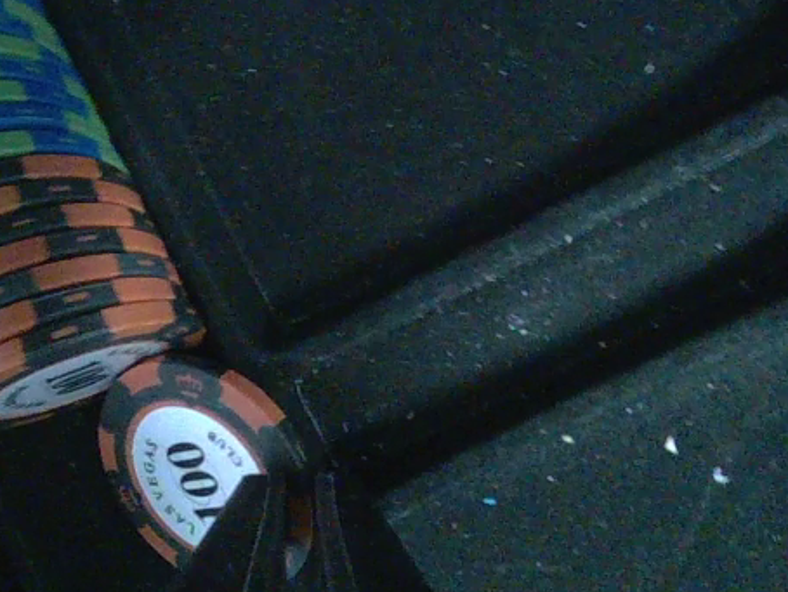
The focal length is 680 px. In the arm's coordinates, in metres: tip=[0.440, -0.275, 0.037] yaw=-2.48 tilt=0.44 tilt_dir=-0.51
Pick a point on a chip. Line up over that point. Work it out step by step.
Chip: at (186, 427)
Spot straight below the gripper: (302, 515)
Offset right in the picture ~ -0.018 m
Offset up in the picture ~ 0.011 m
Picture right, in the arm's axes = (cos(yaw), sin(yaw)) = (cos(-2.48), sin(-2.48)) = (-0.789, -0.614)
Picture up, in the arm's axes = (-sin(yaw), cos(yaw)) = (0.614, -0.789)
Move = offset right * picture right + offset up * picture up = -0.018 * (-0.789, -0.614) + 0.011 * (0.614, -0.789) = (0.021, 0.002) m
Target = tip + move = (0.440, -0.275) + (0.021, 0.002) = (0.461, -0.273) m
Length of the move = sqrt(0.021**2 + 0.002**2) = 0.021 m
Lined up before moving (within 0.02 m)? 0.021 >= 0.02, so no
